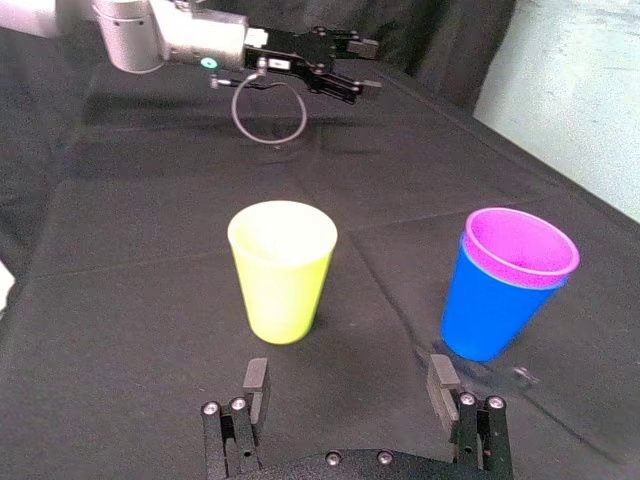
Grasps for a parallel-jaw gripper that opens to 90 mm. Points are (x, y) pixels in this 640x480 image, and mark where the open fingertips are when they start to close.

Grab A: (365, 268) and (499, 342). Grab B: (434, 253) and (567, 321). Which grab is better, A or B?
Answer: B

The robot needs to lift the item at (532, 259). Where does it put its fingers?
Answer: [[440, 245], [573, 305]]

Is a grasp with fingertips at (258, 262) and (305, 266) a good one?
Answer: No

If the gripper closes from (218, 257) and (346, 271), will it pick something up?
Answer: Yes

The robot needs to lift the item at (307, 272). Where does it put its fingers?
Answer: [[213, 264], [348, 268]]

